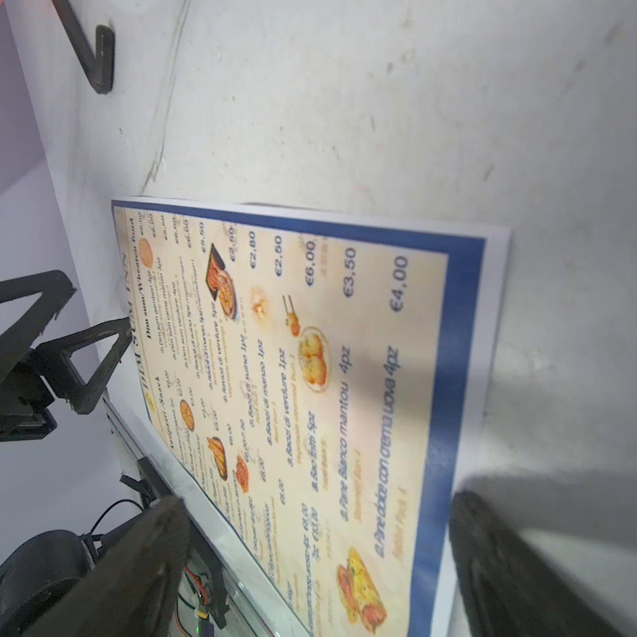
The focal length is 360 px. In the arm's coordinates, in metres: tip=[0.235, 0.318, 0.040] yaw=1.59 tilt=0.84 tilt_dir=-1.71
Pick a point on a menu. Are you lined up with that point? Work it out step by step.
Menu: at (302, 319)
Spot straight below the gripper: (390, 457)
Gap right in the image ~ -0.041 m
Gap up in the image ~ 0.033 m
Image right, in the arm's axes = (cos(yaw), sin(yaw)) = (cos(1.59), sin(1.59)) = (-0.019, 1.000)
Image up, in the arm's axes = (-sin(yaw), cos(yaw)) = (-1.000, -0.019)
Move = gap right * image right + gap up * image up = -0.041 * (-0.019, 1.000) + 0.033 * (-1.000, -0.019) = (-0.032, -0.042) m
Target = tip + move = (0.235, 0.318) + (-0.032, -0.042) = (0.203, 0.276) m
Length of the move = sqrt((-0.032)**2 + (-0.042)**2) = 0.053 m
Lined up (within 0.02 m)? 0.053 >= 0.02, so no
